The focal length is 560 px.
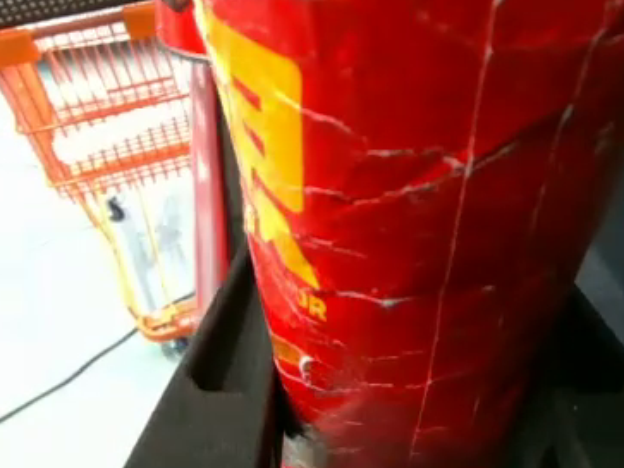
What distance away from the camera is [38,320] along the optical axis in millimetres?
1451

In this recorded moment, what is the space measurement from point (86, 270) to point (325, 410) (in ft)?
5.11

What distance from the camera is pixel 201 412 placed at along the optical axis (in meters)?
0.08

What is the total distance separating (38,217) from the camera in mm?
1667

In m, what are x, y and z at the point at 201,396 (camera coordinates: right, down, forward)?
(-0.016, 0.023, 0.081)

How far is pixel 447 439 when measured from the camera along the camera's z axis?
82mm

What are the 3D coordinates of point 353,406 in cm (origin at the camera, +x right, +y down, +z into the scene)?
(0.6, 2.4, 7.7)

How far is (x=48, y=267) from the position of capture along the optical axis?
5.094 feet

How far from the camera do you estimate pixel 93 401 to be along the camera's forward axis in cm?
124.8

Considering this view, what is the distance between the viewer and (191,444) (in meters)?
0.07

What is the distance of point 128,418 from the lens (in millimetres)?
1201

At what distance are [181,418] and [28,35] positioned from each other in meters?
0.77

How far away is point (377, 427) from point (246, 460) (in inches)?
0.75

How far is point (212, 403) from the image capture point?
0.08m

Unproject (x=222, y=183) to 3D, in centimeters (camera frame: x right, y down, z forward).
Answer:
(-4.2, -2.4, 27.4)

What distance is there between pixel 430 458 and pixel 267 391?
2.7 cm

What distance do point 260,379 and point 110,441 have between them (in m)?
1.20
